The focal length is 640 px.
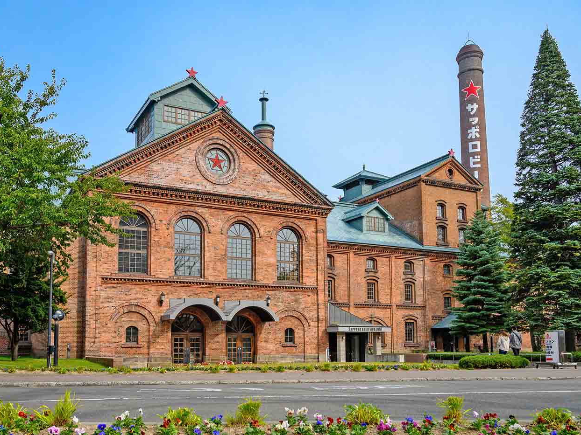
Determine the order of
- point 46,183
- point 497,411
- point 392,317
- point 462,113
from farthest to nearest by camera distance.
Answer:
1. point 462,113
2. point 392,317
3. point 46,183
4. point 497,411

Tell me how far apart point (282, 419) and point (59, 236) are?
18.6 meters

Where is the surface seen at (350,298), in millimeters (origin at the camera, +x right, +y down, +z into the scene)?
(4167, 5693, 44876)

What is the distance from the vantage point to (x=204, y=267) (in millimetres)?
34973

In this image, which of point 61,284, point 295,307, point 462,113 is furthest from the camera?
point 462,113

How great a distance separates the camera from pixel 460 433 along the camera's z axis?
8784 mm

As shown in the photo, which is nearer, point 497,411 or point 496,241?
point 497,411

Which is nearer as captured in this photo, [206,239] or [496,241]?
[206,239]

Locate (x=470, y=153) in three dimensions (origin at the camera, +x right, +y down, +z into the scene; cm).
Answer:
(2009, -714, 7180)

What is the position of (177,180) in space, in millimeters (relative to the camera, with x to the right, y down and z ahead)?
(-6160, -2040, 34787)

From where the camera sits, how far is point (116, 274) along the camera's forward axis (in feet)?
106

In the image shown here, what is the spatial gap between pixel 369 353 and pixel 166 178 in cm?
1734

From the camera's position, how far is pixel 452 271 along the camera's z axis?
164ft

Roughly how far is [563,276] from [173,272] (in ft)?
70.7

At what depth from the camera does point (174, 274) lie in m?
34.2

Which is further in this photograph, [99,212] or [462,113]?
[462,113]

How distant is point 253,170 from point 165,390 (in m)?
22.8

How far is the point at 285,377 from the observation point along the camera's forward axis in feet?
71.7

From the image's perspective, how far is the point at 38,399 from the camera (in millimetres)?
13192

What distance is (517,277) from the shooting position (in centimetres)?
3879

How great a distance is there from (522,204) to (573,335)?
855 centimetres

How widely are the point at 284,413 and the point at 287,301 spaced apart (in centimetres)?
2655

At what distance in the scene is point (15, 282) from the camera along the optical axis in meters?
30.1
